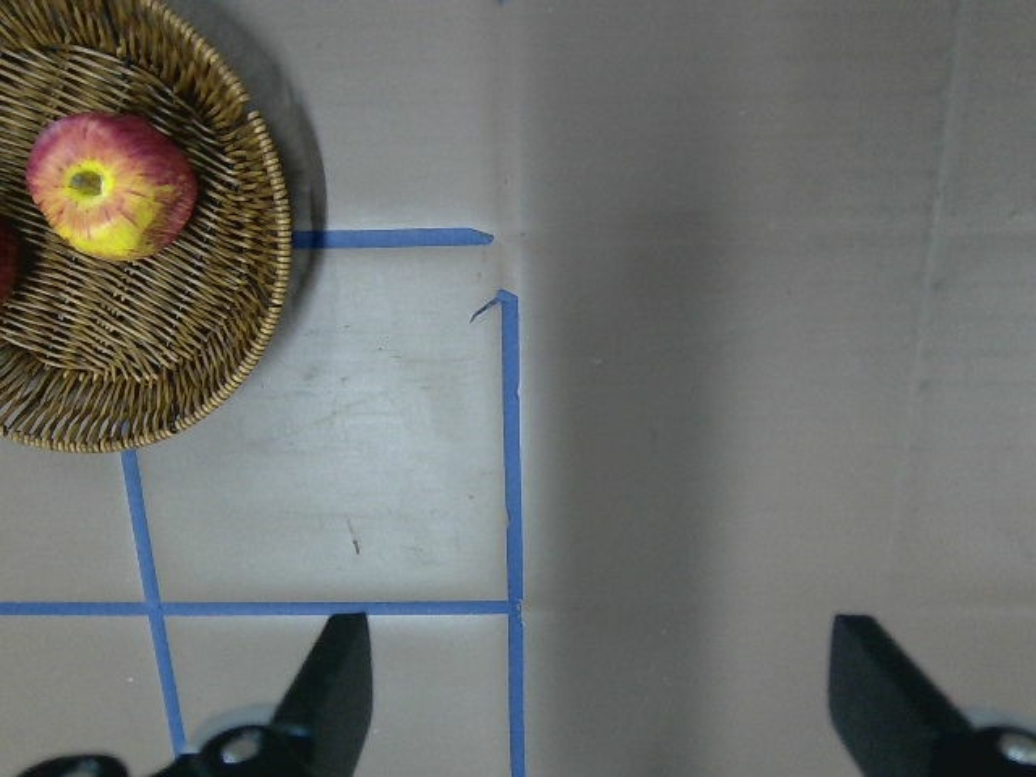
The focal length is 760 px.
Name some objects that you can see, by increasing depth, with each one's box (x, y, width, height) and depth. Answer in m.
- red yellow apple: [26, 112, 171, 149], 0.368 m
- red yellow apple: [0, 219, 19, 84], 0.414 m
- brown wicker basket: [0, 0, 291, 452], 0.442 m

